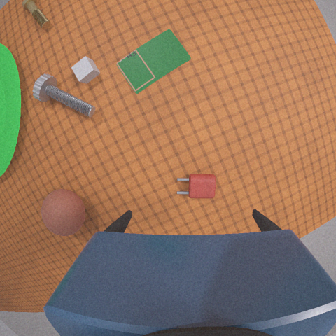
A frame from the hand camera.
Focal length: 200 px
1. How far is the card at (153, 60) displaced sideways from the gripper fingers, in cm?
left: 4.9cm
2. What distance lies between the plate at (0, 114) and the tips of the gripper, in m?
0.359m
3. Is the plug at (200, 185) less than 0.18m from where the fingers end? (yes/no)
yes
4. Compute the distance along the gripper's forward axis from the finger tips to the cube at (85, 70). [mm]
83mm
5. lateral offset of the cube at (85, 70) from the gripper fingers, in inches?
left: 5.2in
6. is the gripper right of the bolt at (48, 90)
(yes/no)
yes
